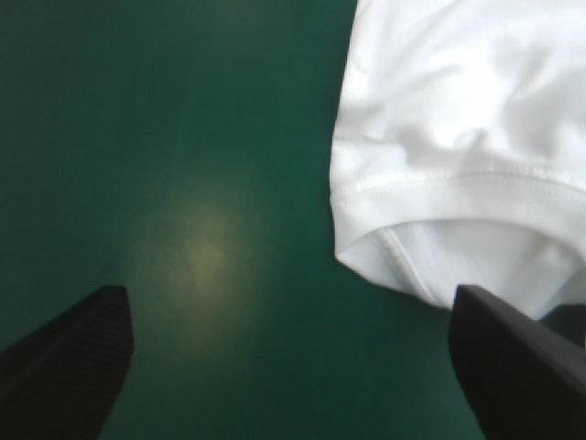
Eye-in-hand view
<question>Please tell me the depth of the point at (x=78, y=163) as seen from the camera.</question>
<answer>255 millimetres</answer>
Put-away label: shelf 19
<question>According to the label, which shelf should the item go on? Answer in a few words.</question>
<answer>Shelf 19</answer>
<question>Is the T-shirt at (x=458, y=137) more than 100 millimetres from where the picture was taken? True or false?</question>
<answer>True</answer>
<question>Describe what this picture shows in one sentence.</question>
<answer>A white piece of fabric with a stitched hem lies on a dark green surface, with two black gripper fingers at the bottom of the view.</answer>
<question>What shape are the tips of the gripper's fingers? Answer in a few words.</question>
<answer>Blunt and rounded</answer>
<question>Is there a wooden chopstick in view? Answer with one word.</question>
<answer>No</answer>
